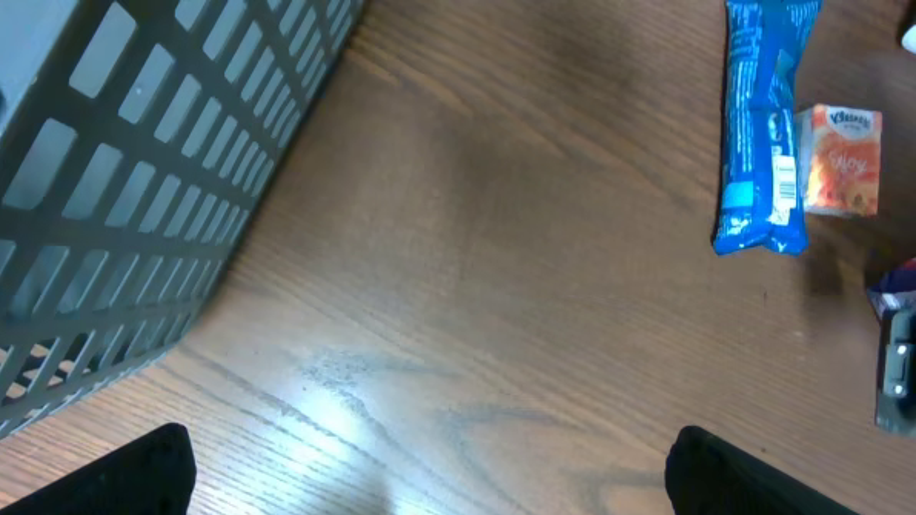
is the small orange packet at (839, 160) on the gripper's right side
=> yes
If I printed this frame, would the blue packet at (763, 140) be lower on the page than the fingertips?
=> no
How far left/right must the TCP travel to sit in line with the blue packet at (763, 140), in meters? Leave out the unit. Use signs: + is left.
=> -0.24
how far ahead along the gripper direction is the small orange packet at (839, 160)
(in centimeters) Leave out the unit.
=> 28
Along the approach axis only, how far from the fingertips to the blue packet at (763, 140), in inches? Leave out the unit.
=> 11
